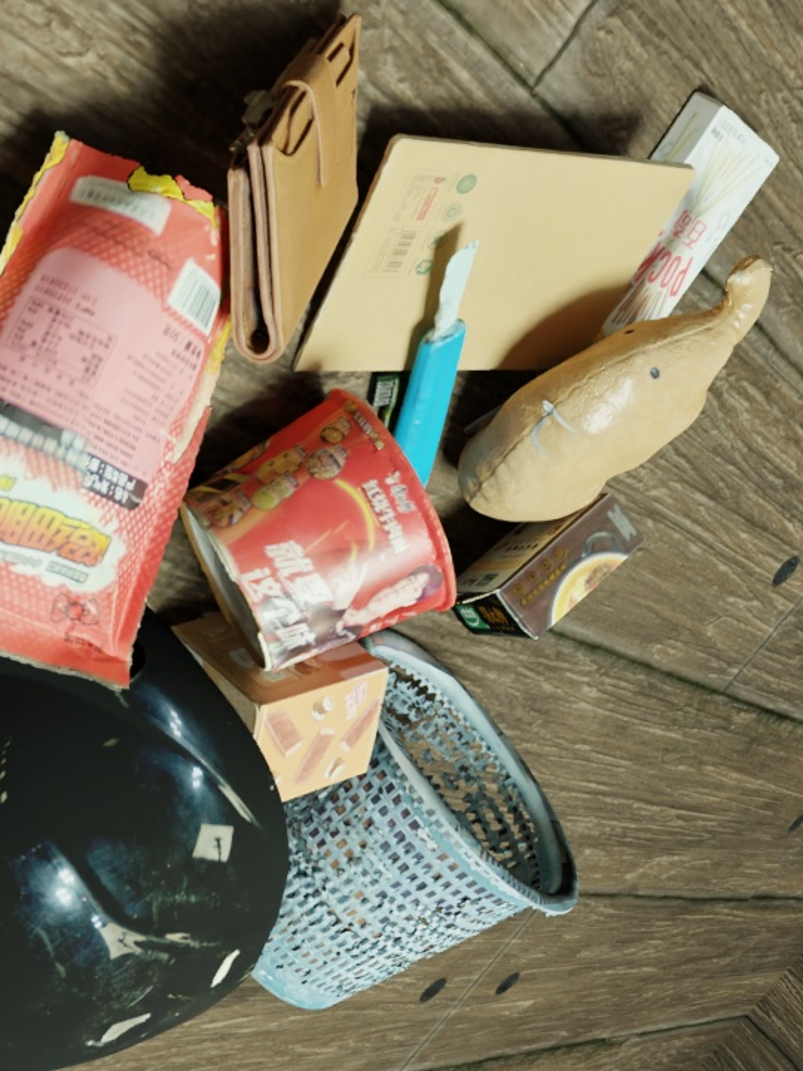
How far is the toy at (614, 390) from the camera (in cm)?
81.7
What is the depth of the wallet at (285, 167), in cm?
60.2
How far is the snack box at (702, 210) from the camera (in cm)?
84.9
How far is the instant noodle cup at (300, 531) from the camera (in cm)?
74.4
